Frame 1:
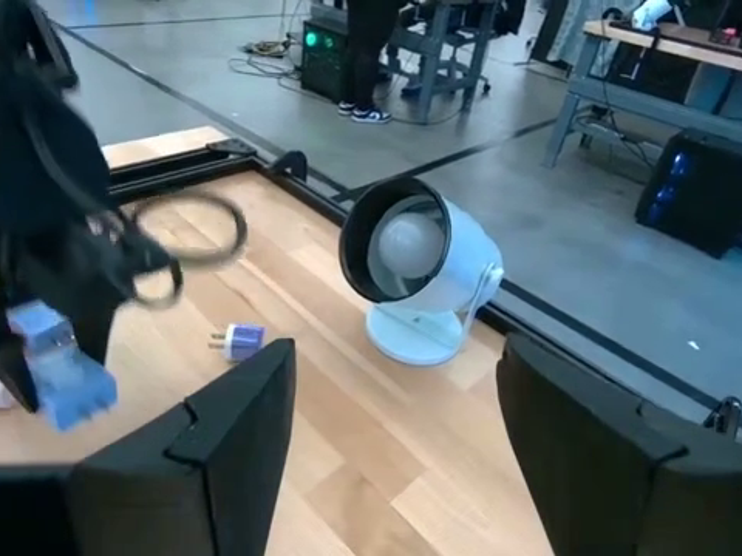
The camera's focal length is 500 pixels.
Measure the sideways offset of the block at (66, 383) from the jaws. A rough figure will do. Left: 21 cm.
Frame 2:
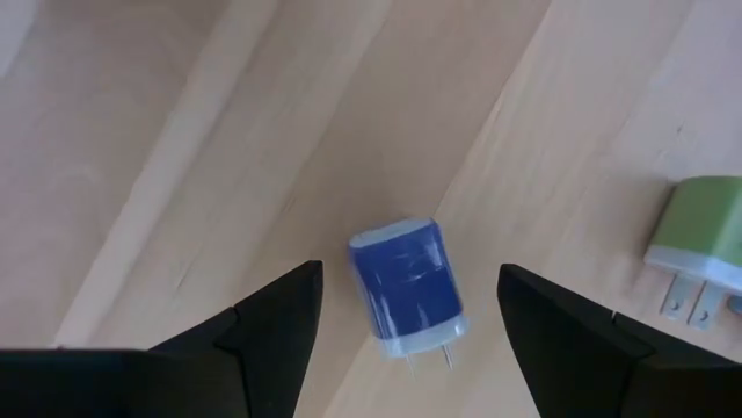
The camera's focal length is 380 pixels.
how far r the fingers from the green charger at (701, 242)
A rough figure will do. 10 cm.
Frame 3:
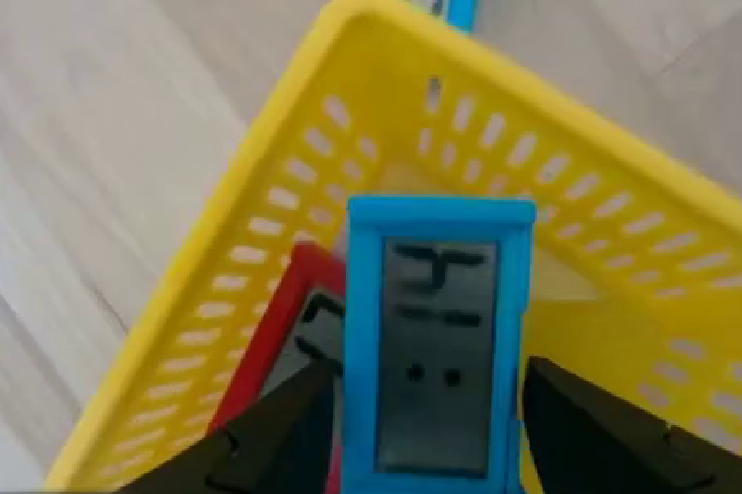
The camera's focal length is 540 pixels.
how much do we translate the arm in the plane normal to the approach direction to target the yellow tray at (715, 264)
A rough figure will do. Right: 5 cm; up: 3 cm.
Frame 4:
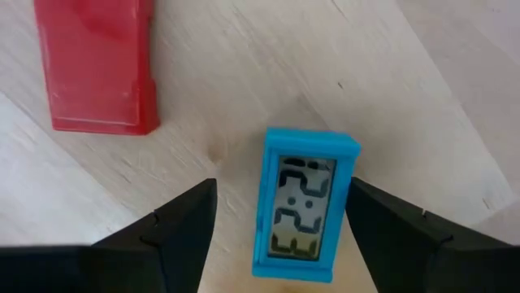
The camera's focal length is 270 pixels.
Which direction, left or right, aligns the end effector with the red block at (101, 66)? Left.
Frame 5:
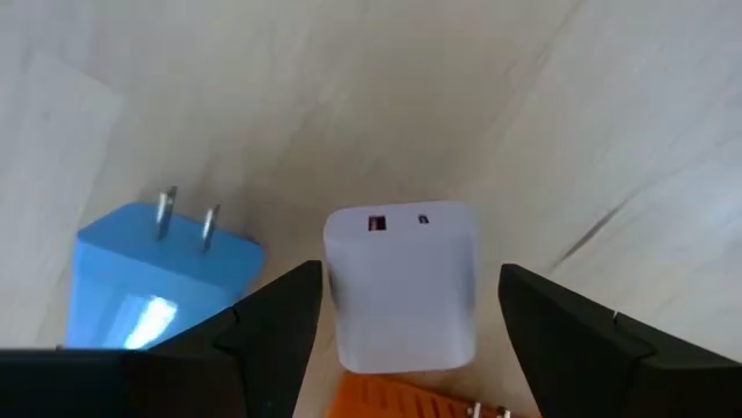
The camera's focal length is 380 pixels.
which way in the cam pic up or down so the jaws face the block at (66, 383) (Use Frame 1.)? Down.
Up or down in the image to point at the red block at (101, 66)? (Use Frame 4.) Up.
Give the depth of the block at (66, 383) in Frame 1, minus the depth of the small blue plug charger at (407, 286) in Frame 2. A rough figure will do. 24 cm.
